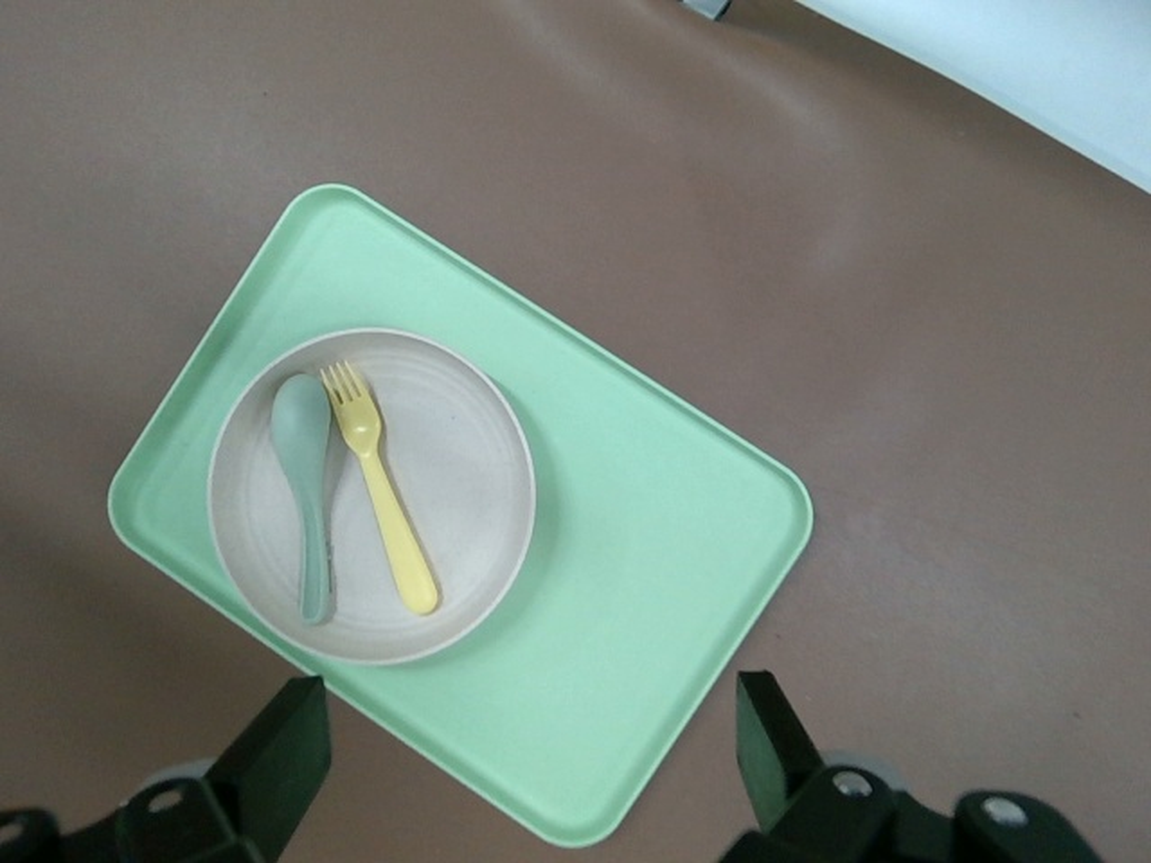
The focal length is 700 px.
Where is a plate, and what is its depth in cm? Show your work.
Position in the image: (457, 457)
Opposite edges: (372, 329), (372, 662)
Apparent span = 662 - 329 = 333 px
True span ≈ 20.1 cm
Depth = focal length · true span / apparent span = 700 · 20.1 / 333 = 42.3 cm
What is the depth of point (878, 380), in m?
0.42
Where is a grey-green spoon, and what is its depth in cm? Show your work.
Position in the image: (301, 414)
Opposite edges: (300, 374), (303, 619)
Apparent span = √((303 - 300)² + (619 - 374)²) = 245 px
True span ≈ 14.8 cm
Depth = focal length · true span / apparent span = 700 · 14.8 / 245 = 42.3 cm
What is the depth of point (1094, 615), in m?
0.41
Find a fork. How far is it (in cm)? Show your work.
Position in the image: (356, 414)
Opposite edges: (339, 364), (429, 612)
Apparent span = √((429 - 339)² + (612 - 364)²) = 264 px
True span ≈ 16.1 cm
Depth = focal length · true span / apparent span = 700 · 16.1 / 264 = 42.7 cm
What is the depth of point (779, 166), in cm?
42.8
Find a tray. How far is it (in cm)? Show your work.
Position in the image: (673, 529)
Opposite edges: (199, 343), (711, 684)
Apparent span = √((711 - 199)² + (684 - 343)²) = 615 px
True span ≈ 37.8 cm
Depth = focal length · true span / apparent span = 700 · 37.8 / 615 = 43.0 cm
